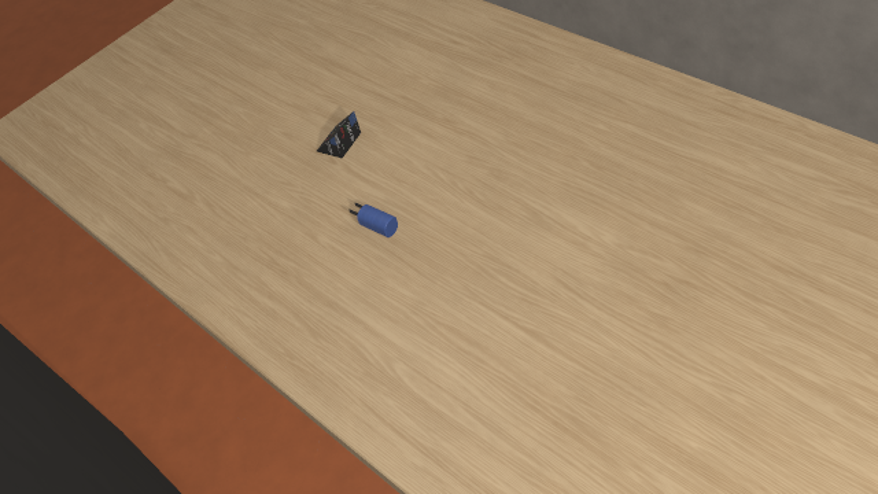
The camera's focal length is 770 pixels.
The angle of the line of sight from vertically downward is 39°.
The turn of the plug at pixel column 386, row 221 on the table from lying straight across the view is 35°.
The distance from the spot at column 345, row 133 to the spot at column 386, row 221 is 18 cm.
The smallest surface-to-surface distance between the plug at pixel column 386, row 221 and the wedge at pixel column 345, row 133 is 11 cm.
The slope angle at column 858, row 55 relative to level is 90°.
